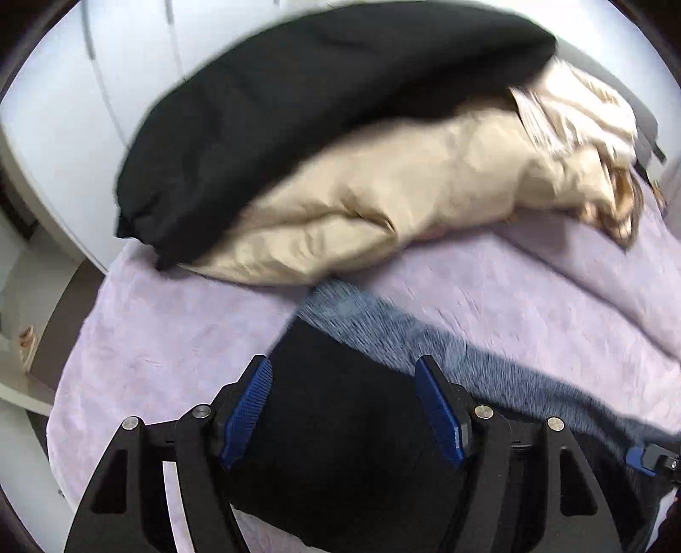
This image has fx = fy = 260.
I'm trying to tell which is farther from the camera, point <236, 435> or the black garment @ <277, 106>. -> The black garment @ <277, 106>
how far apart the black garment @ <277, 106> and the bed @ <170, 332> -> 23.9 cm
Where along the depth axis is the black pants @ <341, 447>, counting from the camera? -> 16.2 cm
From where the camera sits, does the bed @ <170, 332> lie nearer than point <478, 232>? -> Yes
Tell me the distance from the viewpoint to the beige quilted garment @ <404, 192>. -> 20.4 cm
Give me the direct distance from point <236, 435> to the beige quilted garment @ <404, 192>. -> 20.4 cm
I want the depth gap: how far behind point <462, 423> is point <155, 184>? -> 13.7 cm
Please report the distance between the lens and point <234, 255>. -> 23.7 cm
